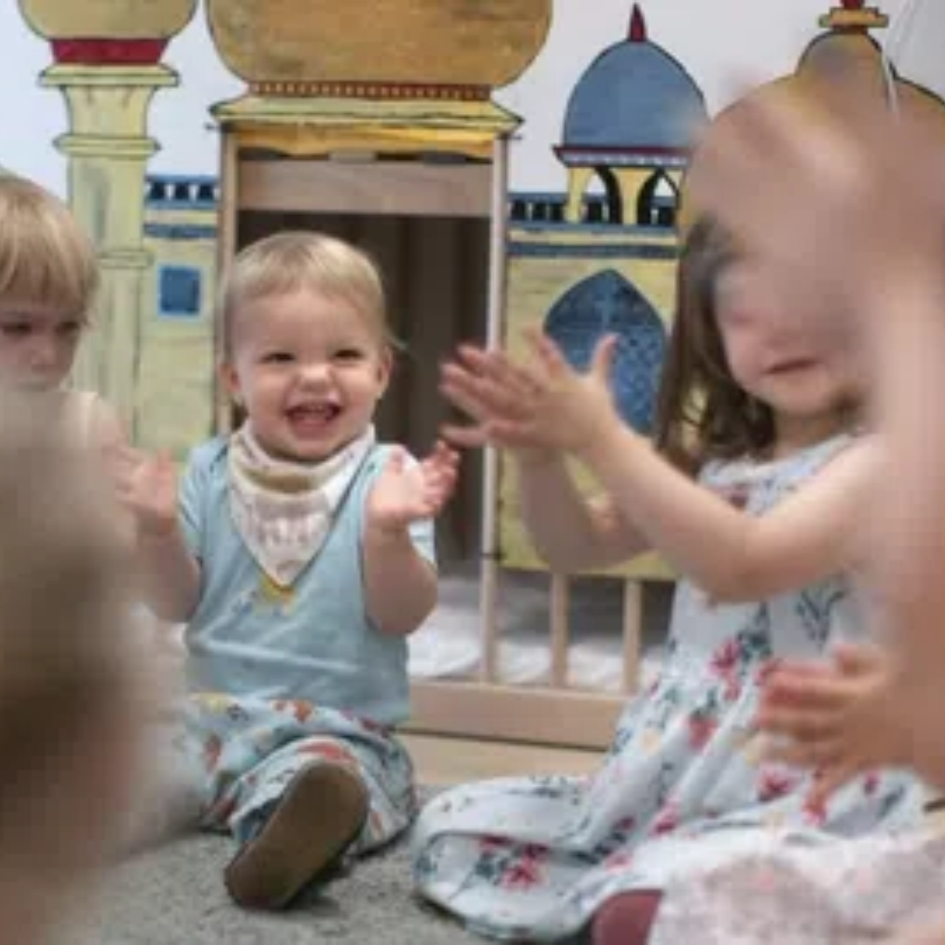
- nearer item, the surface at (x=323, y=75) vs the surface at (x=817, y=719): surface at (x=817, y=719)
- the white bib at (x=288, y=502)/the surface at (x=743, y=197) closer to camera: surface at (x=743, y=197)
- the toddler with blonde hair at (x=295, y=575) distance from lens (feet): 8.7
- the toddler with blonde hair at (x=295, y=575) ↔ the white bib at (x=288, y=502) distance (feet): 0.2
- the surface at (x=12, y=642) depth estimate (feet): 4.6
